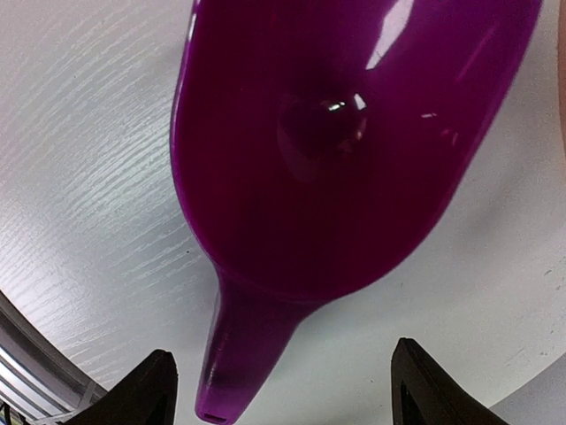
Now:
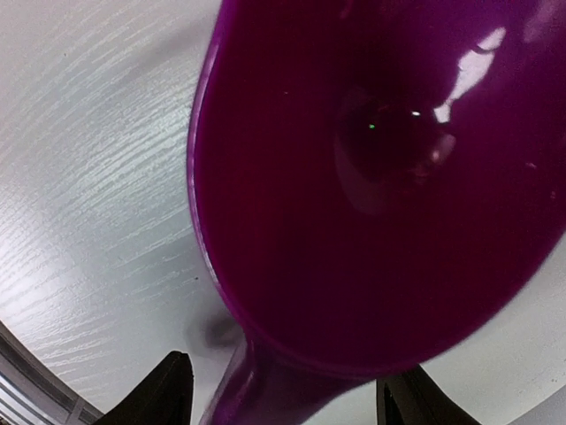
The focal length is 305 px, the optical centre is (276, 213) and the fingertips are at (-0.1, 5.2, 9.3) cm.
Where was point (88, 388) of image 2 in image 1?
[98, 368]
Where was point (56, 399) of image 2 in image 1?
[68, 384]
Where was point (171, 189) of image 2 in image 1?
[164, 177]
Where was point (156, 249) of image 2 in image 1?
[154, 228]
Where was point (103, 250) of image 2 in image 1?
[110, 233]
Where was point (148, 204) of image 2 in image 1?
[146, 191]
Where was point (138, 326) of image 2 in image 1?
[141, 300]
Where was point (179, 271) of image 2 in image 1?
[173, 246]
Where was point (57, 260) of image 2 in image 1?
[71, 247]
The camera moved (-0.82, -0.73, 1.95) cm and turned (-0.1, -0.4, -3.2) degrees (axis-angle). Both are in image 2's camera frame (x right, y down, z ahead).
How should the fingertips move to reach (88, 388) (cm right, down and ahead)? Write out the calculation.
Match in image 1: (98, 368)
Lens distortion: too large to triangulate
Estimated depth ≈ 11.4 cm
Right of the camera ≈ -9.3 cm
Down from the camera ≈ 8.7 cm
From the fingertips = (right, down, depth) - fingertips = (-9.3, 8.7, 11.4) - (-0.1, 5.2, 9.3) = (-9.2, 3.5, 2.1) cm
If I closed now, would that point be between the fingertips? no
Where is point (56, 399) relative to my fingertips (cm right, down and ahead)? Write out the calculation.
Match in image 1: (68, 384)
Lens distortion: too large to triangulate
Estimated depth ≈ 11.6 cm
Right of the camera ≈ -12.3 cm
Down from the camera ≈ 10.4 cm
From the fingertips = (right, down, depth) - fingertips = (-12.3, 10.4, 11.6) - (-0.1, 5.2, 9.3) = (-12.2, 5.2, 2.3) cm
If I closed now, would that point be between the fingertips? no
